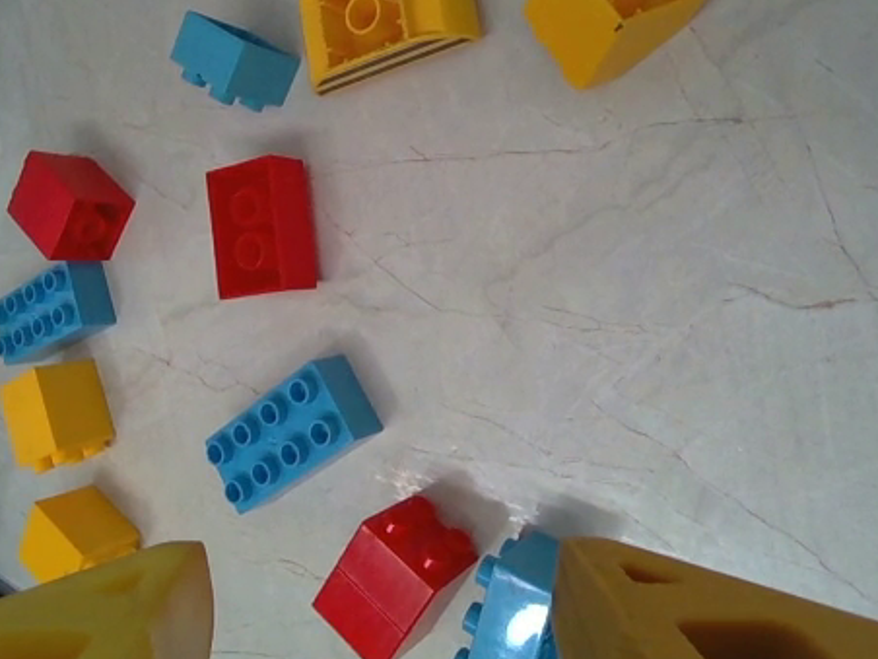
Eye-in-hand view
By how much should the gripper move forward to bring its tips level with the small blue brick near [319, 413]?
1) 3 inches 2) 1 inch 3) 6 inches 4) 2 inches

3

How do I get my jaws over to the red block near [383, 597]? Need all three directions.
1) 0 inches to the right, 5 inches up, 4 inches forward 2) 0 inches to the right, 5 inches down, 4 inches forward

2

Are you pointing at the small blue brick near [319, 413] closely enough that the miss is under 2 inches?
1) No 2) Yes

1

